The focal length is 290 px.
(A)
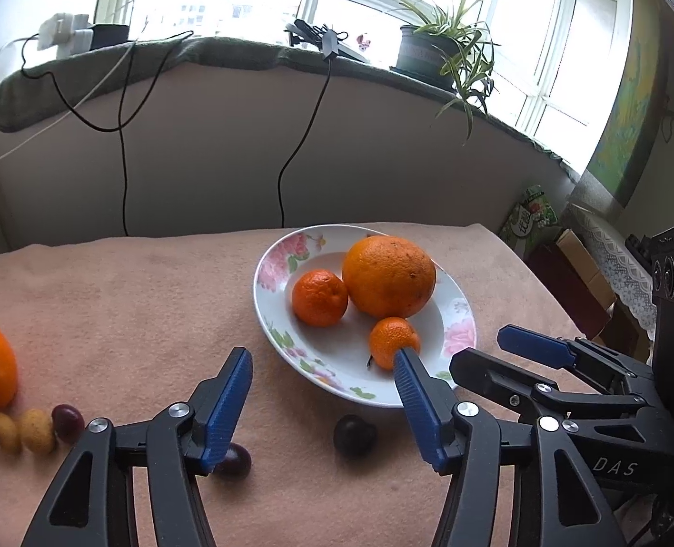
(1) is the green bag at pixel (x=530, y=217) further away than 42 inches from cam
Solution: no
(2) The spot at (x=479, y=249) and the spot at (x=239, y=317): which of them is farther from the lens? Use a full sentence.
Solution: For the spot at (x=479, y=249) versus the spot at (x=239, y=317), the deeper object is the spot at (x=479, y=249).
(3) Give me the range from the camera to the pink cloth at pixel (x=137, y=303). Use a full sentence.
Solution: The estimated depth of the pink cloth at pixel (x=137, y=303) from the camera is 7.4 inches.
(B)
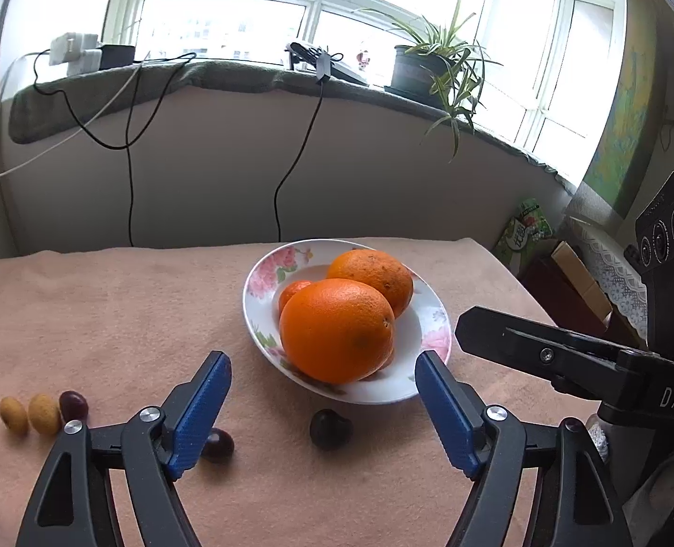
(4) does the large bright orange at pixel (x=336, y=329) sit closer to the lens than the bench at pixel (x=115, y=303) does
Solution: yes
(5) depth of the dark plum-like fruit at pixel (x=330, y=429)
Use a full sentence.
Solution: From the lens, the dark plum-like fruit at pixel (x=330, y=429) is about 6.4 inches away.
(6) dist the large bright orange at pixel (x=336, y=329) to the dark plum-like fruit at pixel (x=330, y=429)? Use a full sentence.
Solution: As the crow flies, the large bright orange at pixel (x=336, y=329) to the dark plum-like fruit at pixel (x=330, y=429) is 2.7 inches.
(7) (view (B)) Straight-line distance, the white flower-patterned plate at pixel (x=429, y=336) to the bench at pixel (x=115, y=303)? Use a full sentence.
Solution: In the real scene, the white flower-patterned plate at pixel (x=429, y=336) and the bench at pixel (x=115, y=303) are separated by 11.0 inches, point to point.
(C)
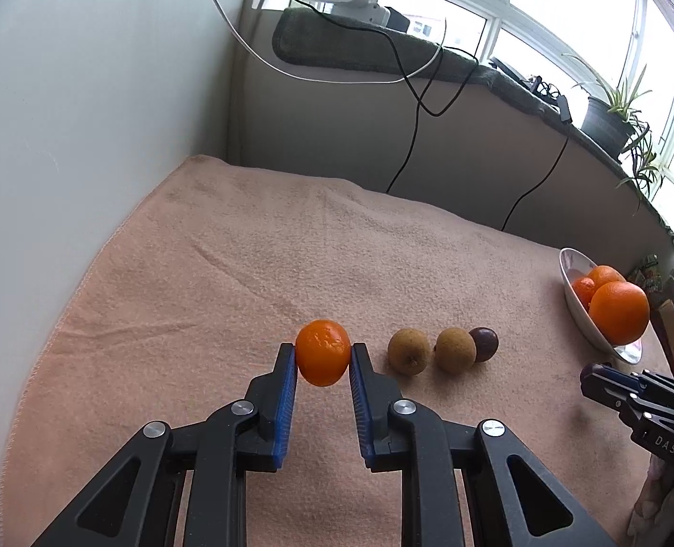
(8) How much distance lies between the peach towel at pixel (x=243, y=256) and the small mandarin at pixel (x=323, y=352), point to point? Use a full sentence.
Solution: Going straight from the peach towel at pixel (x=243, y=256) to the small mandarin at pixel (x=323, y=352) covers 4.6 inches.
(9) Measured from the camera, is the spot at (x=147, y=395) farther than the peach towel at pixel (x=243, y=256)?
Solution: no
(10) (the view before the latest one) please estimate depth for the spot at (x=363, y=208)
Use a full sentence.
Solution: From where the picture was taken, the spot at (x=363, y=208) is about 20.7 inches away.
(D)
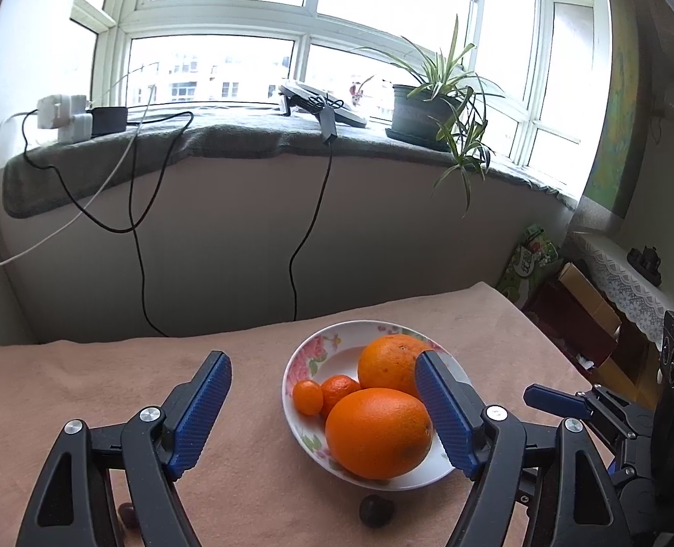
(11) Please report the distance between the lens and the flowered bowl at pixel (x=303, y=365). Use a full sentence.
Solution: Along the camera's viewing axis, the flowered bowl at pixel (x=303, y=365) is 9.9 inches out.
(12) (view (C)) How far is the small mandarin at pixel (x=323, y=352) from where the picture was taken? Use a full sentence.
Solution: The image puts the small mandarin at pixel (x=323, y=352) at a depth of 4.3 inches.
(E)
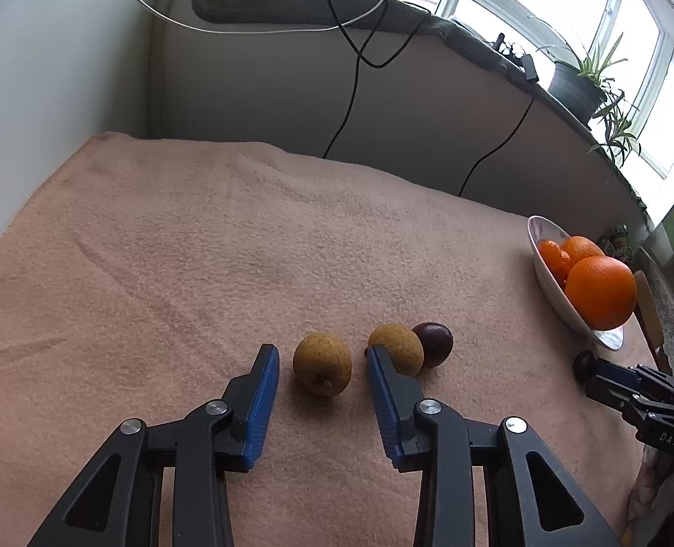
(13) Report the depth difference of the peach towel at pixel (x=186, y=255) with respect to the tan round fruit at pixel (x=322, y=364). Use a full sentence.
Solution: With the tan round fruit at pixel (x=322, y=364) set to zero depth, the peach towel at pixel (x=186, y=255) sits at 1.3 inches.
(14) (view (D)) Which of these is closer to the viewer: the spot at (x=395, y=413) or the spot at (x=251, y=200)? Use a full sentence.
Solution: Looking at the spot at (x=395, y=413) and the spot at (x=251, y=200), what sits nearer the lens is the spot at (x=395, y=413).
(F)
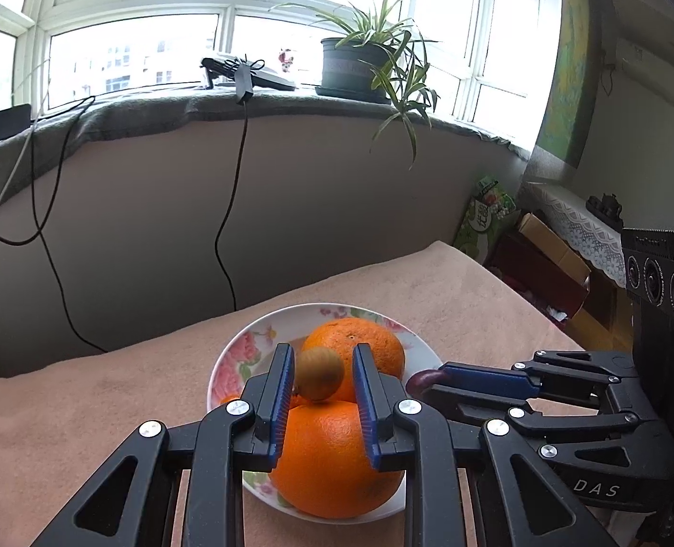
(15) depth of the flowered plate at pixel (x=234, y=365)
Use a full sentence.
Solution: From the lens, the flowered plate at pixel (x=234, y=365) is about 7.7 inches away.
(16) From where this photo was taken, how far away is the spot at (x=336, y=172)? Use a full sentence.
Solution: The distance between the camera and the spot at (x=336, y=172) comes out to 17.1 inches.
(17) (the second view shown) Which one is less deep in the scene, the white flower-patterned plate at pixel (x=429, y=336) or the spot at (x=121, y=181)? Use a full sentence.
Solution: When the white flower-patterned plate at pixel (x=429, y=336) and the spot at (x=121, y=181) are compared by distance to the camera, the closer is the white flower-patterned plate at pixel (x=429, y=336).
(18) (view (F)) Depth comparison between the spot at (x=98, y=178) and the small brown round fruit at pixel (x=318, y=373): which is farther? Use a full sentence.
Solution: Of the spot at (x=98, y=178) and the small brown round fruit at pixel (x=318, y=373), the one sitting further away is the spot at (x=98, y=178).
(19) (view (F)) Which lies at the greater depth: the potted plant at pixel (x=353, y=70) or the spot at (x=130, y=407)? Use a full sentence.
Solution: Looking at the potted plant at pixel (x=353, y=70) and the spot at (x=130, y=407), the one further back is the potted plant at pixel (x=353, y=70).
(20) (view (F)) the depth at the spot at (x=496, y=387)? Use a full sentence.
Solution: Seen from the camera, the spot at (x=496, y=387) lies at a depth of 5.1 inches.
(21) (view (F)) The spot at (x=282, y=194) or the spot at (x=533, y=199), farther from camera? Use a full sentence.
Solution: Of the spot at (x=282, y=194) and the spot at (x=533, y=199), the one sitting further away is the spot at (x=533, y=199).
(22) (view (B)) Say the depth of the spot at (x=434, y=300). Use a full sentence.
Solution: Along the camera's viewing axis, the spot at (x=434, y=300) is 10.6 inches out.
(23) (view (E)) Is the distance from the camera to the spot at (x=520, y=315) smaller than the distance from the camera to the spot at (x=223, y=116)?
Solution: yes
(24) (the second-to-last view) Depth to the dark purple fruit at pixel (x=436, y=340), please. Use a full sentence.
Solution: The z-distance from the camera to the dark purple fruit at pixel (x=436, y=340) is 5.5 inches.
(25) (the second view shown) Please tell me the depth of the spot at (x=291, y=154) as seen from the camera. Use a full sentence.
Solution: The spot at (x=291, y=154) lies at roughly 16.0 inches from the camera.
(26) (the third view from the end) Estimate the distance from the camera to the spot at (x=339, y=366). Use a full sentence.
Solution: The image puts the spot at (x=339, y=366) at a depth of 10.8 inches.
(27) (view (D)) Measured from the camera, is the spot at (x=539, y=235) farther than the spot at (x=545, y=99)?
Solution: no
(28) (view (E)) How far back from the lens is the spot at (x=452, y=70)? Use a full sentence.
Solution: From where the picture was taken, the spot at (x=452, y=70) is about 12.1 inches away.
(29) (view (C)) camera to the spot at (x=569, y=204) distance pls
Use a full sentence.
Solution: The spot at (x=569, y=204) lies at roughly 17.7 inches from the camera.
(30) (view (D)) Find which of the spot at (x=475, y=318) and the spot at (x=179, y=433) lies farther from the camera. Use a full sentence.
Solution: Of the spot at (x=475, y=318) and the spot at (x=179, y=433), the one sitting further away is the spot at (x=475, y=318).
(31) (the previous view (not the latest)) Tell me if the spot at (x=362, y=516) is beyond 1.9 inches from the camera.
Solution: yes
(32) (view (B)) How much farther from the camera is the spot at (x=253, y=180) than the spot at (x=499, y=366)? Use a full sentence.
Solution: Along the optical axis, the spot at (x=253, y=180) is offset behind the spot at (x=499, y=366) by 5.7 inches.
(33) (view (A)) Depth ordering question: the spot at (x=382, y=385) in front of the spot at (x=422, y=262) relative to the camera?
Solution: yes
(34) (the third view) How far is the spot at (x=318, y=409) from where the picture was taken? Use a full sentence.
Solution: The range from the camera to the spot at (x=318, y=409) is 5.4 inches.
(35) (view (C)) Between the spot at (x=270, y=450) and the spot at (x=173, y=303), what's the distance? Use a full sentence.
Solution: A string stretched from the spot at (x=270, y=450) to the spot at (x=173, y=303) would measure 5.0 inches.
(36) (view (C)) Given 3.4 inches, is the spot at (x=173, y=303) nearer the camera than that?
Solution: no
